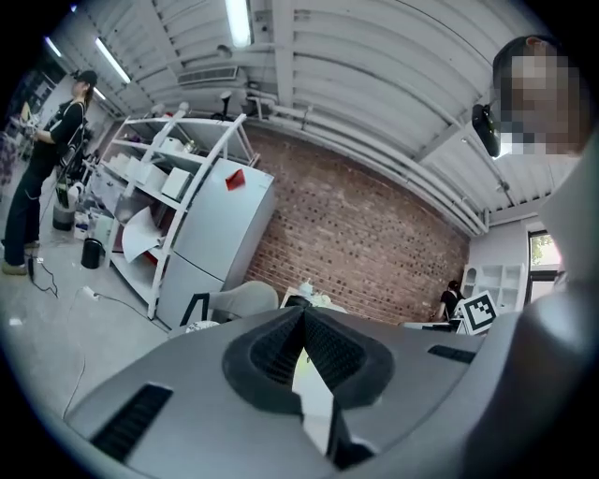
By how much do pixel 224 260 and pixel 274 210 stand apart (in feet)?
2.867

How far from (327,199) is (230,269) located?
129.6 cm

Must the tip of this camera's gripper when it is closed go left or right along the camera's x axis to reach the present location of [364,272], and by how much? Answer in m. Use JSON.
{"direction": "right", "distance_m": 0.739}

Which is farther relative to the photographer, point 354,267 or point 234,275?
point 354,267

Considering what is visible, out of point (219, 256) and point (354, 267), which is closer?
point (219, 256)

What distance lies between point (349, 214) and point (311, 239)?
563 millimetres

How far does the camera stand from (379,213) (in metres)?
1.690

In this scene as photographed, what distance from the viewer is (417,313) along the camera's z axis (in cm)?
153.6

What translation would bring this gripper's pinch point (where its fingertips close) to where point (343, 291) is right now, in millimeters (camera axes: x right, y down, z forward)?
(467, 568, 1432)

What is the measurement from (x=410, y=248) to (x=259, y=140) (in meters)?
2.574

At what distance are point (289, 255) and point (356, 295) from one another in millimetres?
910

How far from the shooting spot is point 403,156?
1.314 meters

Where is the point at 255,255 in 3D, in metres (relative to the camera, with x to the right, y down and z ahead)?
(-0.514, 0.204, 1.535)

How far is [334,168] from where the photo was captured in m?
1.733

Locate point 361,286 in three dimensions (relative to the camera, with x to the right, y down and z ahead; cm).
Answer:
(71.0, 58.4, 155.9)

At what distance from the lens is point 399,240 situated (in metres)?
1.660

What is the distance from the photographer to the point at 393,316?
1.521 metres

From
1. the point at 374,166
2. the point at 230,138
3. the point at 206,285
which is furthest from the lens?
the point at 374,166

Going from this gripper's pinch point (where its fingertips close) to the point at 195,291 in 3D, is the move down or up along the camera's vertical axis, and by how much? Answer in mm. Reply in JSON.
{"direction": "down", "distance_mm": 348}

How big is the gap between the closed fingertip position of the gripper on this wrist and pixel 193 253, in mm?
1143

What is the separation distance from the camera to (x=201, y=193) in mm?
956

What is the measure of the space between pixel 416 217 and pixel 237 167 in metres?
2.323

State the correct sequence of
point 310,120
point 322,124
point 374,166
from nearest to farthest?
point 310,120 < point 322,124 < point 374,166

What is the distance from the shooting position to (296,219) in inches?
63.61

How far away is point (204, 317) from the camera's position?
0.723m

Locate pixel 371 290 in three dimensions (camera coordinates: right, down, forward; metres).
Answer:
(0.838, 0.641, 1.558)

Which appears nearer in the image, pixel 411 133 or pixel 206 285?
pixel 206 285
